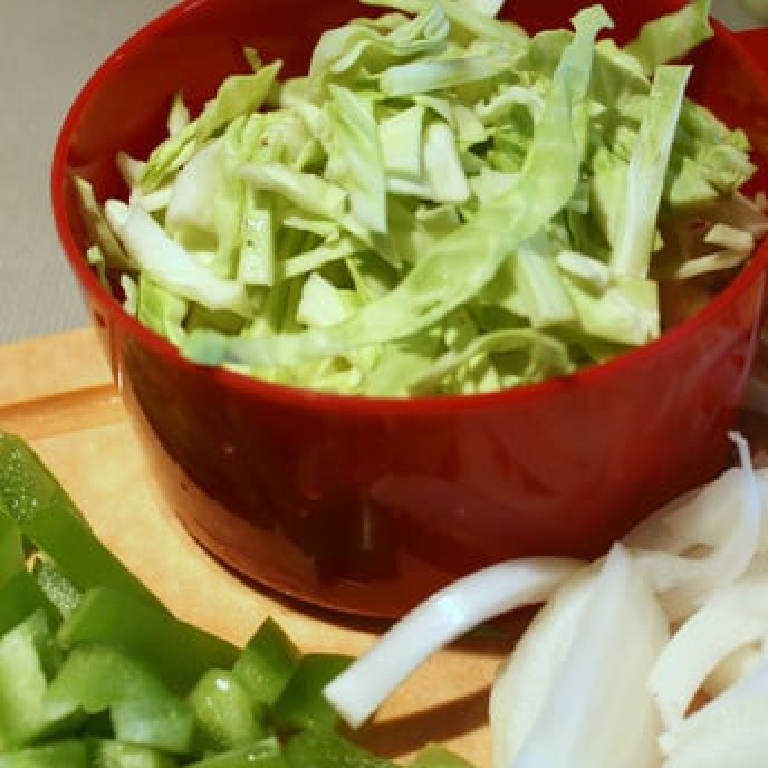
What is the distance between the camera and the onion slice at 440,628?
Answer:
32.2 cm
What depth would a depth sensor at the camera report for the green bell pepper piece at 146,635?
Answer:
32.3 cm
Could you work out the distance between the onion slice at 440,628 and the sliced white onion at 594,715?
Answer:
2.7 cm
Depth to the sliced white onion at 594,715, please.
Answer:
31.4 cm
